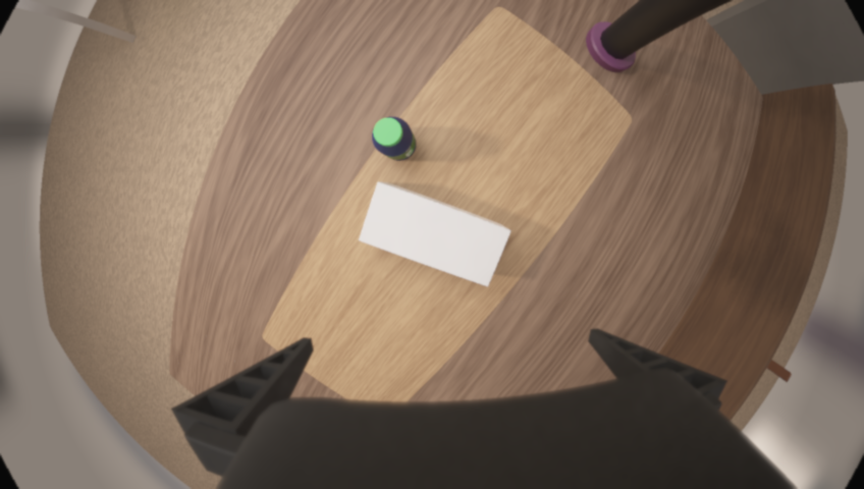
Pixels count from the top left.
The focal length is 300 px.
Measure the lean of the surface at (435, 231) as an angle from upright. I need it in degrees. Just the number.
90
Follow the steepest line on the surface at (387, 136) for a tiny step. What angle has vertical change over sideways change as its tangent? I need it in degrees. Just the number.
0
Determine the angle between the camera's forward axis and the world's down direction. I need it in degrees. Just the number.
11
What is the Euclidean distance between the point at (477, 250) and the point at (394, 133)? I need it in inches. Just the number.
7
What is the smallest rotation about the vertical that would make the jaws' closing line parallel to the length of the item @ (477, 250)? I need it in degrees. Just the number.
20
